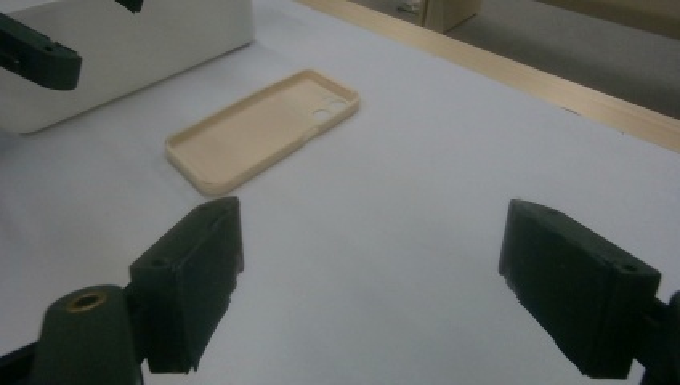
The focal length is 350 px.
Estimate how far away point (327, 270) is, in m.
0.223
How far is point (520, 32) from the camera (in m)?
1.967
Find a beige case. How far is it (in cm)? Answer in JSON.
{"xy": [225, 148], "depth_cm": 29.5}
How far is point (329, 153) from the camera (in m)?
0.293
